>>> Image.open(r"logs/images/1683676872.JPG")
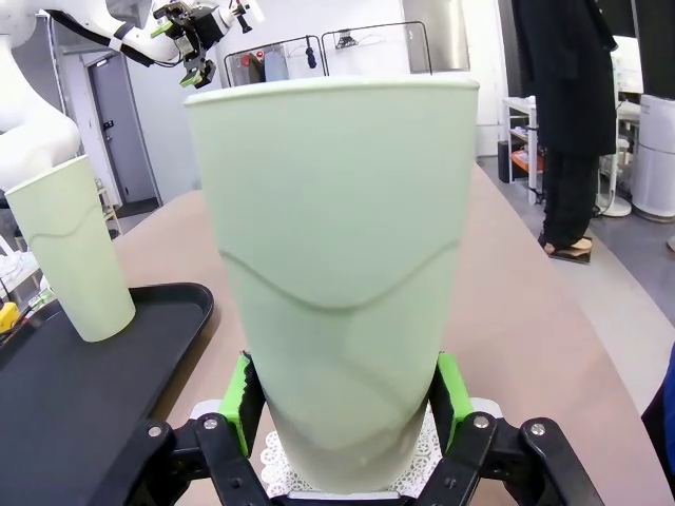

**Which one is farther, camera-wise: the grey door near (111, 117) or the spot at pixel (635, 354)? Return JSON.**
{"result": "grey door near (111, 117)"}

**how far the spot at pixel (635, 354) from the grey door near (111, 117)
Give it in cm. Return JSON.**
{"result_cm": 556.5}

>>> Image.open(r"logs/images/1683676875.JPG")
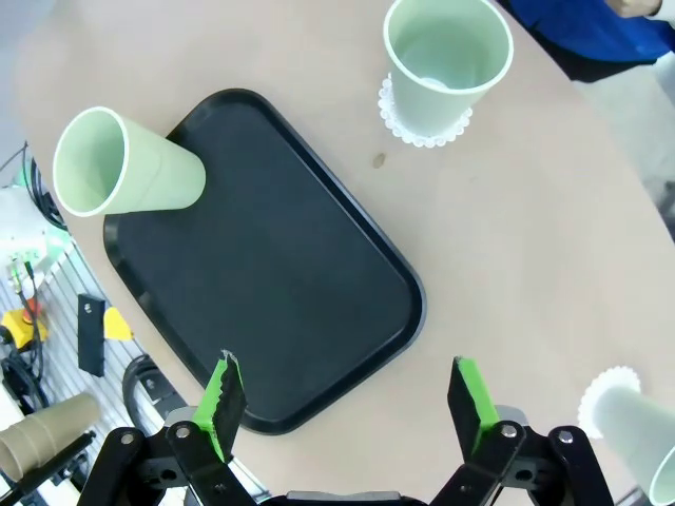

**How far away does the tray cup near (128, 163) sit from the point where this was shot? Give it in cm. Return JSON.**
{"result_cm": 23.8}

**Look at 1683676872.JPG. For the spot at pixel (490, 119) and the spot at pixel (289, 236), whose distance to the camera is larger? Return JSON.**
{"result": "spot at pixel (490, 119)"}

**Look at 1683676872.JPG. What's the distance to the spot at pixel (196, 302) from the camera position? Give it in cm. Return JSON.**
{"result_cm": 33.1}

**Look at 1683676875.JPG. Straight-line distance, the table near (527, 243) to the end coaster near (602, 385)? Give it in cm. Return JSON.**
{"result_cm": 20.2}

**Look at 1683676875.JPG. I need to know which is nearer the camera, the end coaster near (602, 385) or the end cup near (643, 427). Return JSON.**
{"result": "end cup"}

